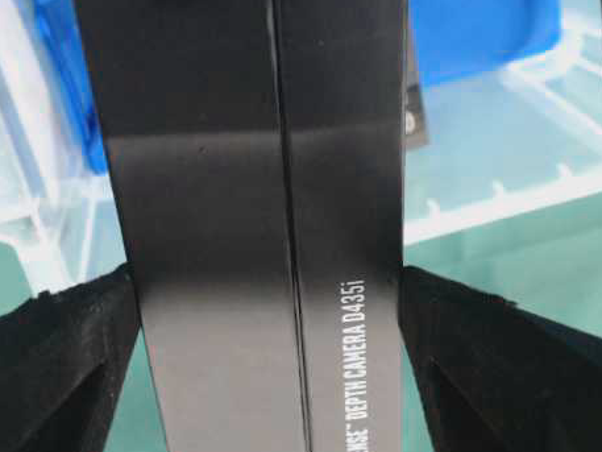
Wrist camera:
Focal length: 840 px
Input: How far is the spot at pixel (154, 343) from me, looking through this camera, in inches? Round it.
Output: 6 in or so.
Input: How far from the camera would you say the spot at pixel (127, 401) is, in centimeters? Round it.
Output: The camera is 54 cm from the spot at pixel (127, 401).
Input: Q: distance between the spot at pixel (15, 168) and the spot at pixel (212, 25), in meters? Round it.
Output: It comes to 0.21 m.
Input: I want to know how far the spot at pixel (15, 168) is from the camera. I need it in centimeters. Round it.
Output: I'd say 32 cm.
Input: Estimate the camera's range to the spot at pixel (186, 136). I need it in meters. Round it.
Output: The spot at pixel (186, 136) sits about 0.14 m away.
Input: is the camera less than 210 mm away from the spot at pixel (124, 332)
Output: Yes.
